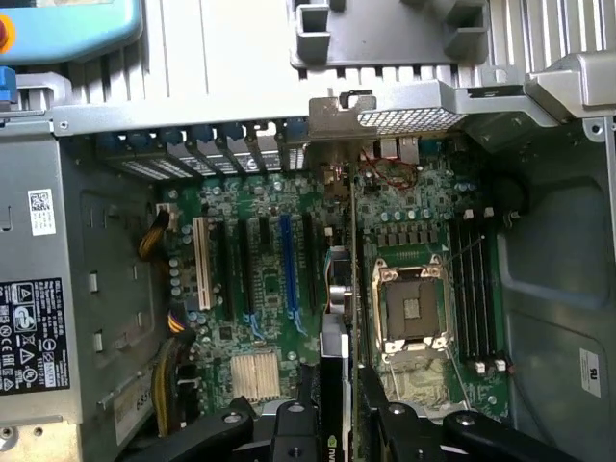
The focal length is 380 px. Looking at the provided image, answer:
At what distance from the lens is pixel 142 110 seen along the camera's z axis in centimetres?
21.3

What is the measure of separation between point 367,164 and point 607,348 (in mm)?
232

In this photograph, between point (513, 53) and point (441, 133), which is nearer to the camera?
point (441, 133)

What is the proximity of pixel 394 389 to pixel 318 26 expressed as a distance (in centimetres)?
36.3

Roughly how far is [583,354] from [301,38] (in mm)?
347

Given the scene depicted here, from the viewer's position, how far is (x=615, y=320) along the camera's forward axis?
23.2 centimetres

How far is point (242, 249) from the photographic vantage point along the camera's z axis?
363 mm

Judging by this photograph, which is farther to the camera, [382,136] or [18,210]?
[382,136]

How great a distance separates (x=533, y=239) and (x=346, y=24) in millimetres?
276

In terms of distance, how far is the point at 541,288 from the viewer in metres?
0.312

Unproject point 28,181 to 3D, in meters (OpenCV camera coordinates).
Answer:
(-0.159, -0.031, 0.213)

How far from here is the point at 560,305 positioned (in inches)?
11.35

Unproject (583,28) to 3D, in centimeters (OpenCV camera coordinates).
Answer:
(29.6, -22.2, 40.2)

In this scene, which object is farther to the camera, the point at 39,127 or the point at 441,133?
the point at 441,133

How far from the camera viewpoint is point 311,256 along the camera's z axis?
367 mm

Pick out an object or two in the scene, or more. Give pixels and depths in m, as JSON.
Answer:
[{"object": "gold heatsink", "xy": [255, 374], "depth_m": 0.360}]

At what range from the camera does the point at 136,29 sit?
0.349 m

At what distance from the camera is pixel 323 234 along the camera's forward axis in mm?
370
